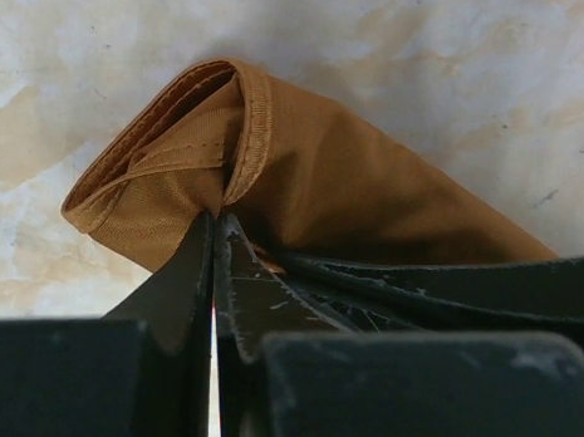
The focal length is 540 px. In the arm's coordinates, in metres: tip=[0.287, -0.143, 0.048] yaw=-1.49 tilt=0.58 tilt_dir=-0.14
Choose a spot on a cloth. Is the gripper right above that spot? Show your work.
Cloth: at (241, 145)
Spot straight below the gripper: (201, 184)
Error right in the picture ≈ 0.007 m
Error up in the picture ≈ 0.024 m
Picture right, in the arm's axes = (cos(yaw), sin(yaw)) = (cos(-1.49), sin(-1.49)) = (0.081, -0.997)
Picture up, in the arm's axes = (-sin(yaw), cos(yaw)) = (0.997, 0.081)
Move = error right · picture right + error up · picture up = 0.007 · (0.081, -0.997) + 0.024 · (0.997, 0.081) = (0.024, -0.005) m
Target = tip + move = (0.287, -0.143) + (0.024, -0.005) = (0.311, -0.148) m
Length of the move = √(0.024² + (-0.005)²) = 0.025 m
Lined up (within 0.02 m)? 0.025 ≥ 0.02, so no
